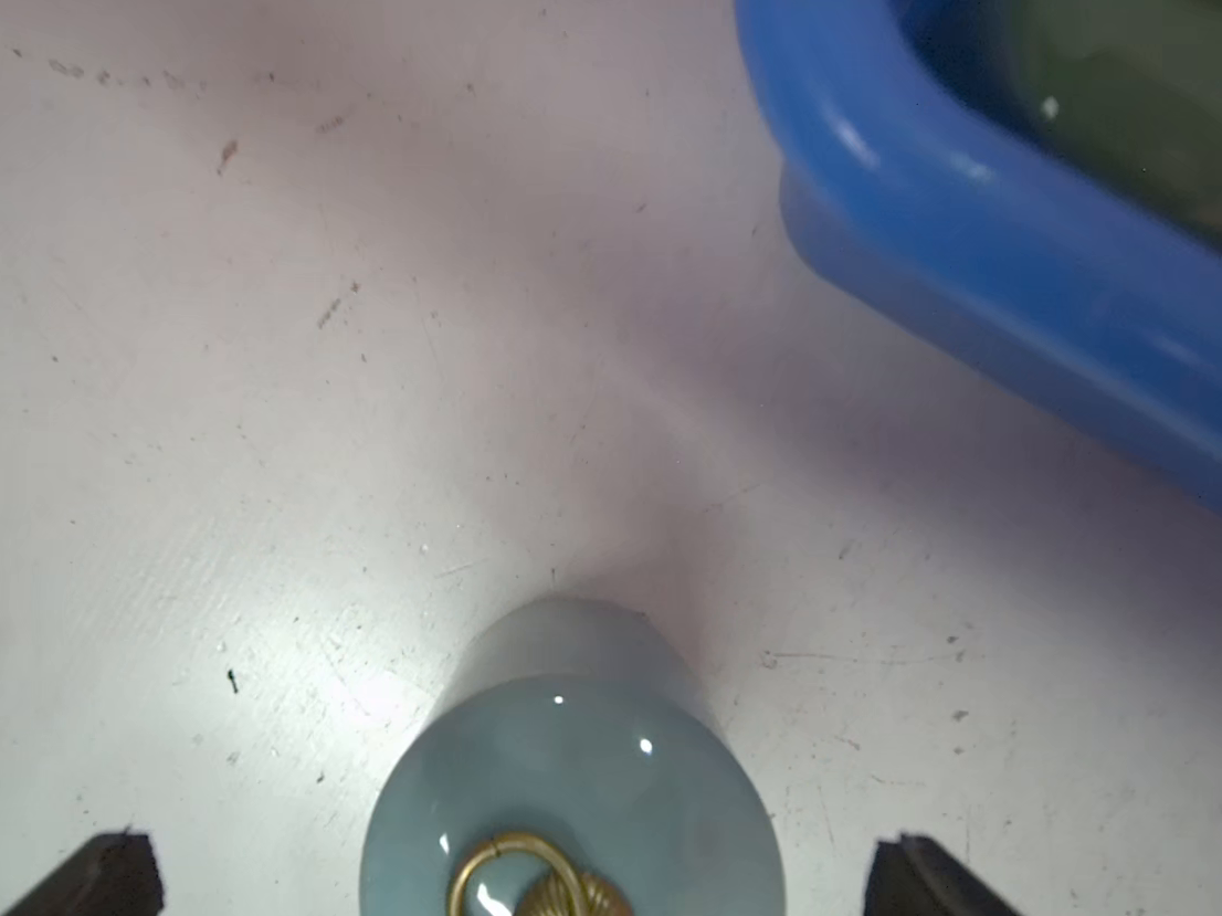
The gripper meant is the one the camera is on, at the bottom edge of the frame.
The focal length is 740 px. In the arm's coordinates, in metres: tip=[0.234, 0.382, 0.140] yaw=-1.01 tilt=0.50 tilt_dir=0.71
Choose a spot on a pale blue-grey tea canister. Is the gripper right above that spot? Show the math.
Pale blue-grey tea canister: at (570, 899)
Where the gripper would land: (546, 774)
Gap right in the image ≈ 0.005 m
Gap up in the image ≈ -0.017 m
Image right, in the arm's axes = (cos(yaw), sin(yaw)) = (cos(-1.01), sin(-1.01)) = (0.532, -0.847)
Image up, in the arm's axes = (-sin(yaw), cos(yaw)) = (0.847, 0.532)
Move = gap right × image right + gap up × image up = 0.005 × (0.532, -0.847) + (-0.017) × (0.847, 0.532) = (-0.012, -0.013) m
Target = tip + move = (0.234, 0.382) + (-0.012, -0.013) = (0.222, 0.369) m
Distance to move = √((-0.012)² + (-0.013)²) = 0.018 m
Lined up (within 0.02 m)? 0.018 < 0.02, so yes
